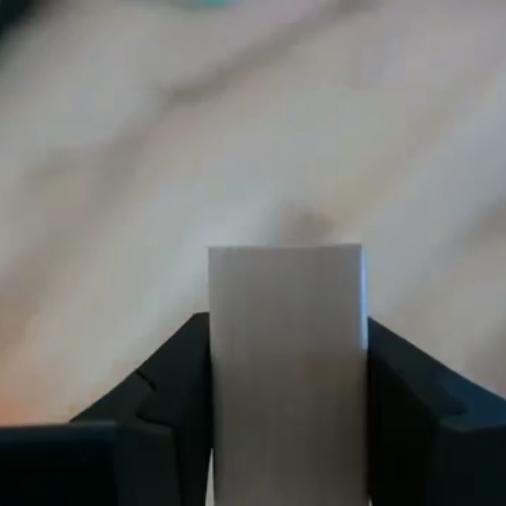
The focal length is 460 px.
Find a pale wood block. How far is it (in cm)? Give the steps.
Pixel: (287, 290)
Edge pixels: (214, 377), (366, 374)
Size in pixels = √((366 − 214)² + (377 − 374)²) = 152 px
Physical size ≈ 2.8 cm
Depth = focal length × physical size ÷ size in pixels = 460 × 2.8 ÷ 152 = 8.5 cm
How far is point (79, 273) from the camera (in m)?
0.269
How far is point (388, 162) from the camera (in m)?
0.250
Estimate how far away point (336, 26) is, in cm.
26.2
